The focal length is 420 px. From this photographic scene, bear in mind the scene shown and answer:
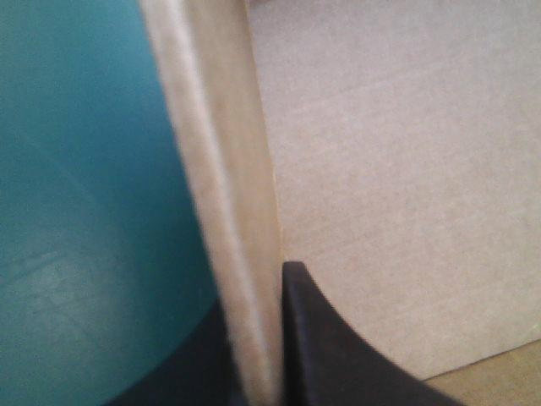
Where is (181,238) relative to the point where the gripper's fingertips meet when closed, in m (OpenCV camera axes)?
(-0.039, -0.007, 0.064)

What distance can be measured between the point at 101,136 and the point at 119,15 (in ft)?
0.17

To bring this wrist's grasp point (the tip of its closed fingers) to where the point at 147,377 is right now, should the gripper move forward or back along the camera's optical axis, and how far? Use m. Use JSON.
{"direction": "back", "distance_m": 0.053}

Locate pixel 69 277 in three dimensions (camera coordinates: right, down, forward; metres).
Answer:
(-0.086, 0.041, 0.183)

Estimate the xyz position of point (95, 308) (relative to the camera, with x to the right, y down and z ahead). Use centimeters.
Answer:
(-7.5, 5.5, 18.5)

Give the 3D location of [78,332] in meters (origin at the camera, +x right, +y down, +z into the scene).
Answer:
(-0.084, 0.067, 0.188)

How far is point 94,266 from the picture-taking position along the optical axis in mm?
182

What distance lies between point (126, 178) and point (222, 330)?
0.12 metres

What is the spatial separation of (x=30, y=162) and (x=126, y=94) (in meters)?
0.05

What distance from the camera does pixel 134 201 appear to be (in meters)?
0.18

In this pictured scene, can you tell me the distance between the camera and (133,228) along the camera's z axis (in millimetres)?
182

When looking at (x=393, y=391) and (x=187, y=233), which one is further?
(x=187, y=233)

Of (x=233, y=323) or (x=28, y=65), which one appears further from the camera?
(x=28, y=65)

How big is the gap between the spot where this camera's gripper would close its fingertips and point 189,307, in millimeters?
82

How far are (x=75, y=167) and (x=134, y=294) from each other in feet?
0.20

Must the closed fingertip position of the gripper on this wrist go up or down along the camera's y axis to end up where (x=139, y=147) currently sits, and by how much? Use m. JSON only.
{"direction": "up", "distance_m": 0.046}

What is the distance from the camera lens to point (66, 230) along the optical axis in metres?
0.18

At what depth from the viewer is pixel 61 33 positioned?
17.4 cm

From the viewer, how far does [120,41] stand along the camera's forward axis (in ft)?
0.58

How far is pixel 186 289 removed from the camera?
0.617 ft

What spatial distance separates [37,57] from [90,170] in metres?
0.05

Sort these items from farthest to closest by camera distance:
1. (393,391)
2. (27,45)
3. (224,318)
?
(27,45)
(224,318)
(393,391)

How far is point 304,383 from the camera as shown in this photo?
0.210 ft

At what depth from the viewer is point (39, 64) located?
175mm

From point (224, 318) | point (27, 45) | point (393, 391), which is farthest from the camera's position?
point (27, 45)

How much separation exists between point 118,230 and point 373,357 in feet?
0.45

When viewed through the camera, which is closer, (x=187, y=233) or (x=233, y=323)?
(x=233, y=323)
